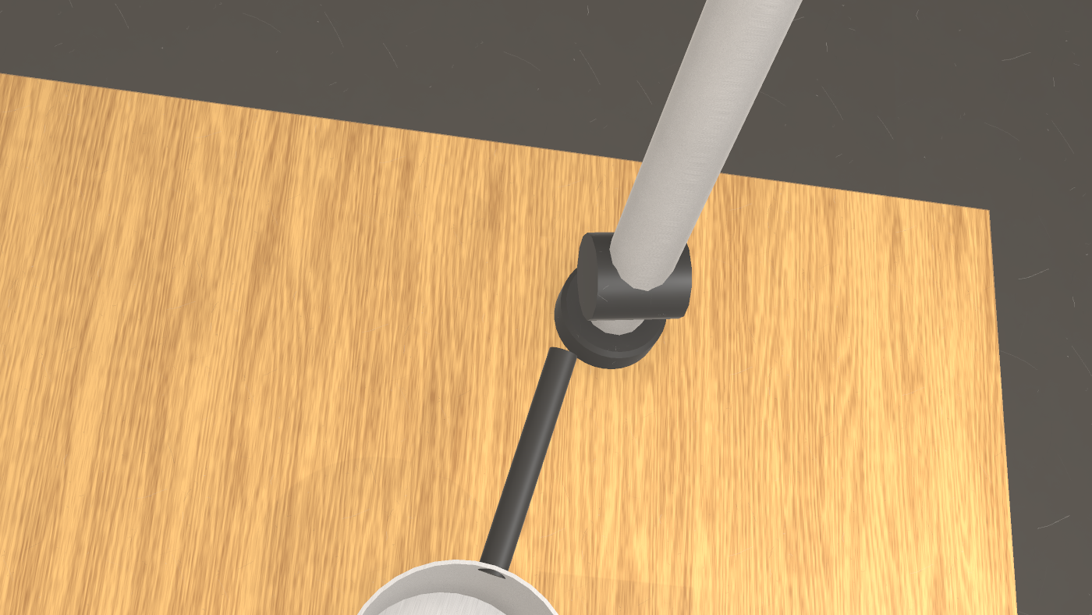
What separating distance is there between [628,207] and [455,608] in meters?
0.334

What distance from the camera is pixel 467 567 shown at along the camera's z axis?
1.076 m

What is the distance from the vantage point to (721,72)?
36.38 inches

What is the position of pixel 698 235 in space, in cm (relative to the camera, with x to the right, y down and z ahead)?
(13.3, -6.3, 131.2)

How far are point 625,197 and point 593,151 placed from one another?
83.3 cm

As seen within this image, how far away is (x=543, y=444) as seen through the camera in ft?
3.598

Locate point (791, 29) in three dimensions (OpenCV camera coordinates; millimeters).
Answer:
(373, -423, 2281)

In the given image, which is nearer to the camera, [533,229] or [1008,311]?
[533,229]

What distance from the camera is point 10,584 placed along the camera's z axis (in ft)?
3.595

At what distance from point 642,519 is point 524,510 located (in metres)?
0.153

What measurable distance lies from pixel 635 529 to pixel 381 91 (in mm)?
1068

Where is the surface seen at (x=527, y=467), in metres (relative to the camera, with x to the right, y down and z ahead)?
(-0.013, 0.116, 1.090)

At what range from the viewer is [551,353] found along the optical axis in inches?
43.88

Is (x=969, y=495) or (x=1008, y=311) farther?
(x=1008, y=311)

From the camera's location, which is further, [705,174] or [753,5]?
[705,174]

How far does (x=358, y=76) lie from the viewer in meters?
2.108

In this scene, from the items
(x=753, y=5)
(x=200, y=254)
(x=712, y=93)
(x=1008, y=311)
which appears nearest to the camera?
(x=753, y=5)

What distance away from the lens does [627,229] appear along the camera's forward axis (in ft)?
3.604

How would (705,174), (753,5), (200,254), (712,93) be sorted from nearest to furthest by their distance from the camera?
(753,5), (712,93), (705,174), (200,254)

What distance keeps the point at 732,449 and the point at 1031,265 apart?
112.7 cm

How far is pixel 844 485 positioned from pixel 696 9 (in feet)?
3.848

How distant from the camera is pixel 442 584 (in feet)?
3.689

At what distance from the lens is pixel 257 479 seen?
3.802ft
